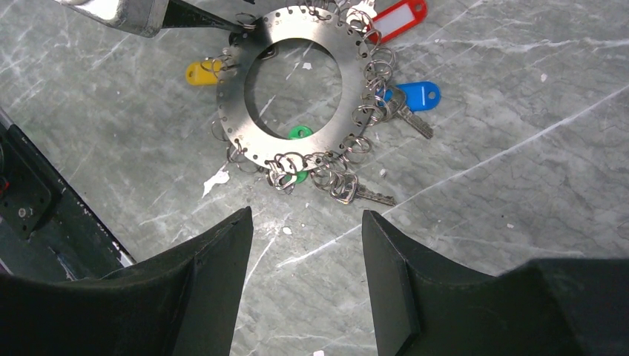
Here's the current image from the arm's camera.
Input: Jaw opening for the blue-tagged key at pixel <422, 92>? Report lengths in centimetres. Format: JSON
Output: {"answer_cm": 2.5}
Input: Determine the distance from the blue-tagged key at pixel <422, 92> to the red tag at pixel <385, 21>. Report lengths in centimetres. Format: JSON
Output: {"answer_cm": 6.6}
